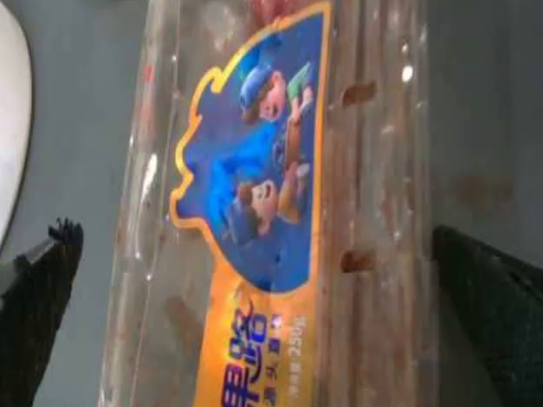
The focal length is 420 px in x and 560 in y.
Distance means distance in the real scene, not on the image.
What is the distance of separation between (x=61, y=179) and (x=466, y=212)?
7.34 inches

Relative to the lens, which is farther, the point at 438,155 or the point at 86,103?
the point at 86,103

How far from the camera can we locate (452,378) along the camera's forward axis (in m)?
0.12

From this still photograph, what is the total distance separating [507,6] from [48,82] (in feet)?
0.73

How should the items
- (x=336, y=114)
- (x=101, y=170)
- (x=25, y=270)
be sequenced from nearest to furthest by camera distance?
(x=25, y=270) → (x=336, y=114) → (x=101, y=170)

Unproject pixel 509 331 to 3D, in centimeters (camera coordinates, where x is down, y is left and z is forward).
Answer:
(2.0, -5.0, 9.3)

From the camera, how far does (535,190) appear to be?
0.12 metres

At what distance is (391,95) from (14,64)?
0.699 ft

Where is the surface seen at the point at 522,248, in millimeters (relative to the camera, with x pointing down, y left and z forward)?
(9, -65, 117)

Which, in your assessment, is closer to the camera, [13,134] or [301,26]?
[301,26]

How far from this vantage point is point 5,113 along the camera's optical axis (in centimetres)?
21.7

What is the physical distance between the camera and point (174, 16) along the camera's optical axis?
160 millimetres

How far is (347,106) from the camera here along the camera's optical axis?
12.5 cm

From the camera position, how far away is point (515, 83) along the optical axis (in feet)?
0.42

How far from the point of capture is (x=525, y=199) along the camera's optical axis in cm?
12.0

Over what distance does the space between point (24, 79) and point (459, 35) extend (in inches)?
8.84

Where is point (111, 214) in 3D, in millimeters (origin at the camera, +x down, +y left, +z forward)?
(4, 76, 190)

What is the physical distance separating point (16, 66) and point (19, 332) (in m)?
0.19

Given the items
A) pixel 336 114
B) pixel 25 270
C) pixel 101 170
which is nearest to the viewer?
pixel 25 270

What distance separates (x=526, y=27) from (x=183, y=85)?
0.351 feet

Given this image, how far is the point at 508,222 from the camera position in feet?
0.39

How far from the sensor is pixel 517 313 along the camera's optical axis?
91 millimetres

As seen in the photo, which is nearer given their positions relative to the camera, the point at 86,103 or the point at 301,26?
the point at 301,26
